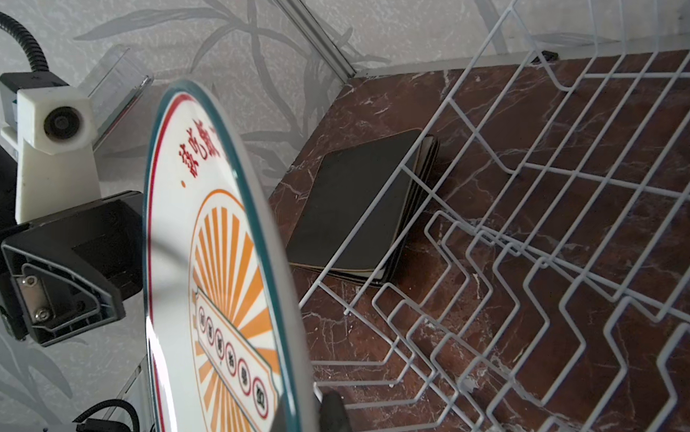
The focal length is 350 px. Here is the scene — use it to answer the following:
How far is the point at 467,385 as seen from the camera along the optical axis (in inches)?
13.46

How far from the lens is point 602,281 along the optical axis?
0.300 metres

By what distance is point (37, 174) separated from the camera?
7.70 inches

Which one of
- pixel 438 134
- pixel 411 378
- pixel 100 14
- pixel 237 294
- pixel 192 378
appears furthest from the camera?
pixel 100 14

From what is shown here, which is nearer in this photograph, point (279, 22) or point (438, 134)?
point (438, 134)

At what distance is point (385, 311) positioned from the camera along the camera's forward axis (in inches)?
17.20

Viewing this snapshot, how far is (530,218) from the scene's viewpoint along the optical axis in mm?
385

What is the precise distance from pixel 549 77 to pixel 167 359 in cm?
50.2

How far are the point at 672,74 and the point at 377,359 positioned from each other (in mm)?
393

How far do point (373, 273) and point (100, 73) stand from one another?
0.572 meters

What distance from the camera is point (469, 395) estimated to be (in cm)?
33.6

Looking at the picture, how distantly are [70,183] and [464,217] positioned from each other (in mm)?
387

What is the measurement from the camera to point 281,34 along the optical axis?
30.08 inches

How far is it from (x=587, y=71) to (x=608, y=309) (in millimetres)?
265

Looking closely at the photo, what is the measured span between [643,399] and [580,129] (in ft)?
0.802

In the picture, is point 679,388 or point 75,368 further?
point 75,368

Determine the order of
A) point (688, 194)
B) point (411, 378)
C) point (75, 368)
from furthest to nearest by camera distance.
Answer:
point (75, 368) > point (411, 378) > point (688, 194)

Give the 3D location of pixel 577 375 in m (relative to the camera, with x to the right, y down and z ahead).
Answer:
(0.177, 0.114, 0.299)

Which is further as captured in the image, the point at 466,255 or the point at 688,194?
the point at 466,255

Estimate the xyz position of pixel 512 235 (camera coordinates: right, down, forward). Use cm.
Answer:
(16.9, 1.8, 38.7)

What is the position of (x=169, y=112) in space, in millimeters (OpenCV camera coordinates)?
(-74, -40, 140)

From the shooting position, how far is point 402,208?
0.439 metres

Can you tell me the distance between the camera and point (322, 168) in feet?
1.991
